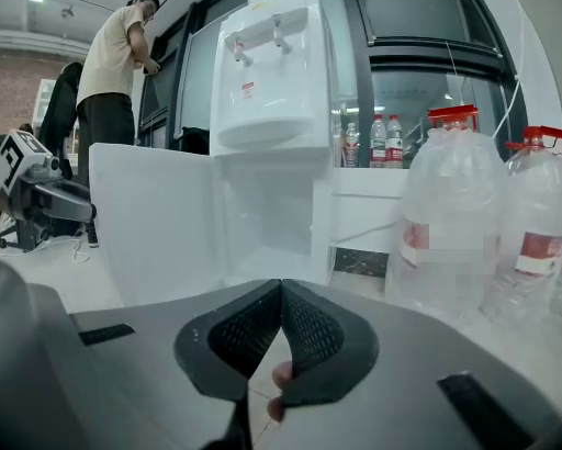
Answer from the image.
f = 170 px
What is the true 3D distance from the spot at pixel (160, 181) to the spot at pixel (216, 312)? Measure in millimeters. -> I get 316 millimeters.
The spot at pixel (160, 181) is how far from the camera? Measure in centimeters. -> Roughly 27.8 centimeters from the viewpoint.
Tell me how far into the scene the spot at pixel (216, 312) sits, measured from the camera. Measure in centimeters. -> 7.3 centimeters from the camera.
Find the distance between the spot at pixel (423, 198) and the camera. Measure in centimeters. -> Looks like 28.2 centimeters.
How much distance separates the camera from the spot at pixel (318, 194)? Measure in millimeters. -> Approximately 333 millimeters.
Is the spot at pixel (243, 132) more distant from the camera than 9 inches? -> yes
